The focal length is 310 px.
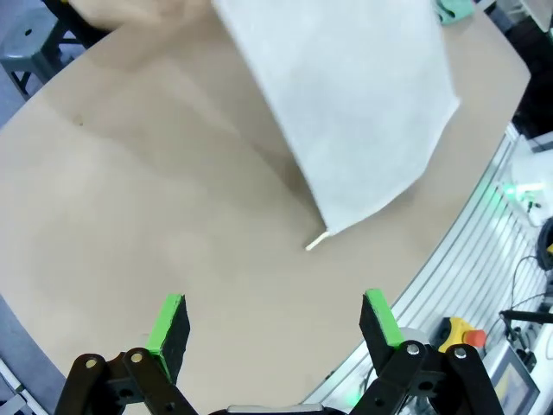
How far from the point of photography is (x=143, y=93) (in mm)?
389

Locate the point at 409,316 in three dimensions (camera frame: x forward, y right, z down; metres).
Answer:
(0.574, 0.272, 0.211)

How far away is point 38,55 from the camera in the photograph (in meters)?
0.798

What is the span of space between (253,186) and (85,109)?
0.267m

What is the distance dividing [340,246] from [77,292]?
358mm

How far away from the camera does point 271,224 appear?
1.323ft

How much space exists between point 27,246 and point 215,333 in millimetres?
285

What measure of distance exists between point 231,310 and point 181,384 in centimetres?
12.1

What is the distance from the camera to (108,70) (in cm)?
38.2

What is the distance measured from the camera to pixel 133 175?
1.228 ft

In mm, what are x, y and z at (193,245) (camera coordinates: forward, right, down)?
(380, -101, 40)

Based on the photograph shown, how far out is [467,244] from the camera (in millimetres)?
627

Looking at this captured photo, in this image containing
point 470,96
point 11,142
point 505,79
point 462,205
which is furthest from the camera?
point 505,79

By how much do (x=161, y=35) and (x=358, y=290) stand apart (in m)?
0.477

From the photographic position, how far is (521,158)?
666 millimetres

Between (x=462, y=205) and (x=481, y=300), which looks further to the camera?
(x=481, y=300)

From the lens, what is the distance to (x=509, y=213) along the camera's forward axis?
26.52 inches

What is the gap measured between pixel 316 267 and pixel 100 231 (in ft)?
0.937

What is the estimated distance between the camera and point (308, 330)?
1.296 ft

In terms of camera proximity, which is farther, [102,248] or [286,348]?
[286,348]

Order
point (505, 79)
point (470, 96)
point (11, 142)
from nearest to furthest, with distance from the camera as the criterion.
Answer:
1. point (11, 142)
2. point (470, 96)
3. point (505, 79)

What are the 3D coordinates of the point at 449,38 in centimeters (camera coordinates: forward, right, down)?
(53.3, 37.9, -37.8)
